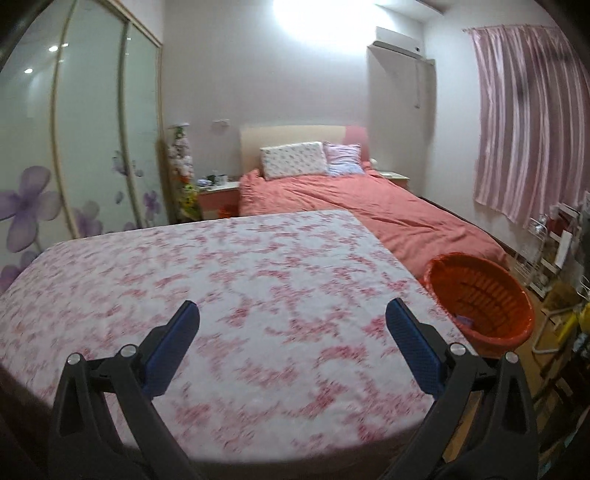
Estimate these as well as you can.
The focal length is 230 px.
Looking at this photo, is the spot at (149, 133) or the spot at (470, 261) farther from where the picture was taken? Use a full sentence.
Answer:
Of the pair the spot at (149, 133) and the spot at (470, 261), the one farther out is the spot at (149, 133).
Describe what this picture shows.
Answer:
A gripper with two blue-padded fingers is in front of a surface covered in floral cloth, in a bedroom with a bed, a basket, a striped curtain and flower-decorated sliding panels.
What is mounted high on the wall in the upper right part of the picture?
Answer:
A white air conditioner
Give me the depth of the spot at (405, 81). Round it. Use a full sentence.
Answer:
The spot at (405, 81) lies at roughly 2.2 m from the camera.
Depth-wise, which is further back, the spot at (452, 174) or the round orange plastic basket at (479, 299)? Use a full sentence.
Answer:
When the spot at (452, 174) and the round orange plastic basket at (479, 299) are compared by camera distance, the farther is the spot at (452, 174).
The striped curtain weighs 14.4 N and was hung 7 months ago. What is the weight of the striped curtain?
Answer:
The striped curtain weighs 14.4 N.
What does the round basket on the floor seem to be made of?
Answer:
It seems to be made of plastic.
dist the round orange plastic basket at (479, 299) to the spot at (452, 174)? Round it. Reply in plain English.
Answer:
Straight-line distance, the round orange plastic basket at (479, 299) to the spot at (452, 174): 2.8 m.
